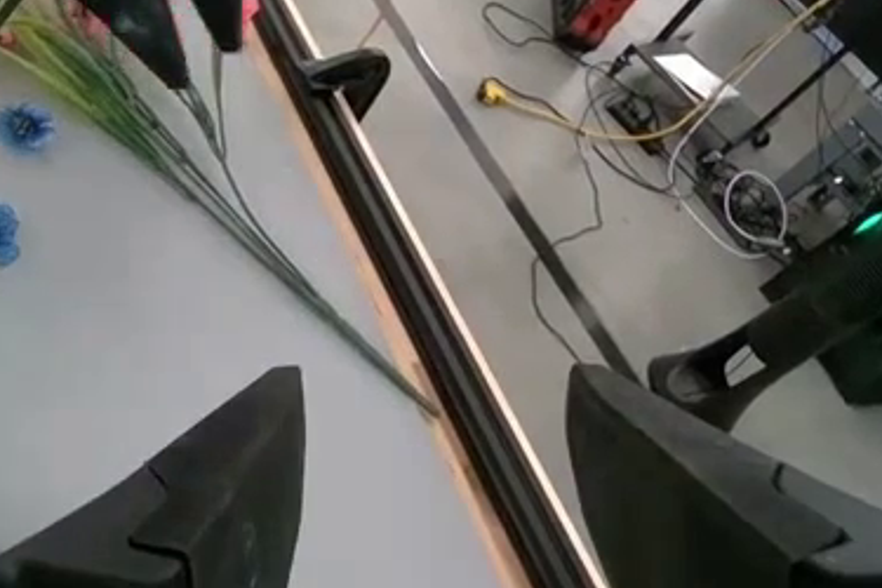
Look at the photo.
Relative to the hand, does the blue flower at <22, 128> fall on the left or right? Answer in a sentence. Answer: To bring the tool in line with the blue flower at <22, 128>, nudge it left.
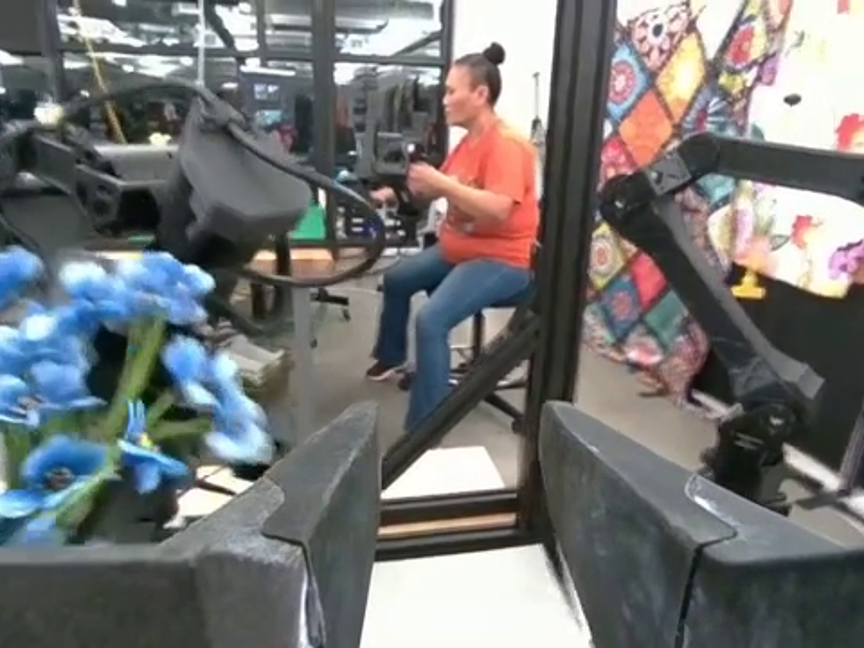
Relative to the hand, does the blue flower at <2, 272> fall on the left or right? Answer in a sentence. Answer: To bring the tool in line with the blue flower at <2, 272>, nudge it left.
